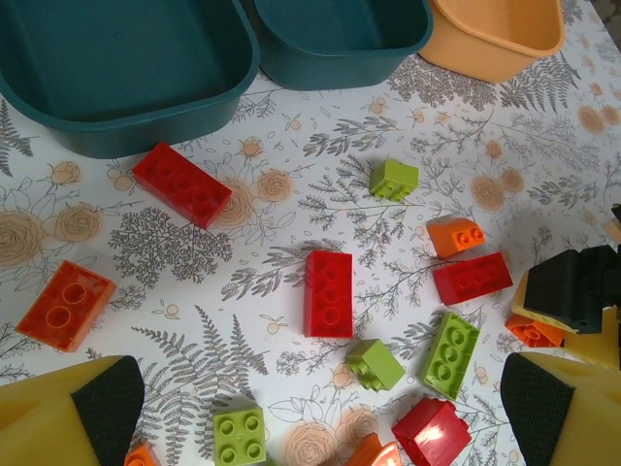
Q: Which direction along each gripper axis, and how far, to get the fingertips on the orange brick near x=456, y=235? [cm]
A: In the end effector's own frame, reaching the orange brick near x=456, y=235 takes a move of 11.9 cm right, 7.0 cm down and 22.1 cm forward.
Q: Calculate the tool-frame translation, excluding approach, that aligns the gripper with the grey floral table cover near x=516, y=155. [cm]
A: Move the gripper 22.0 cm right and 3.1 cm down.
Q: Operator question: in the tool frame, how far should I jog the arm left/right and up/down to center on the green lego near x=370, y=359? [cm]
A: To line the gripper up with the green lego near x=370, y=359 in its own frame, it should move 3.7 cm right and 12.4 cm down.
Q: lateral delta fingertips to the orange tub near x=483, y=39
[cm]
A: That's 16.0 cm right.
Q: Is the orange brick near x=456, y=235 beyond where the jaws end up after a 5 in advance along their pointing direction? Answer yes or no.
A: Yes
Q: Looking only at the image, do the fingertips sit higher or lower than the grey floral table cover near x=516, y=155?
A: The fingertips are lower in the image.
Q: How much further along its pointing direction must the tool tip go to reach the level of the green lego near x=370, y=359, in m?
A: 0.131 m along the approach axis.
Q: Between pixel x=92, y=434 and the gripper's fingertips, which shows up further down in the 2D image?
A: Pixel x=92, y=434 is further down in the 2D image.
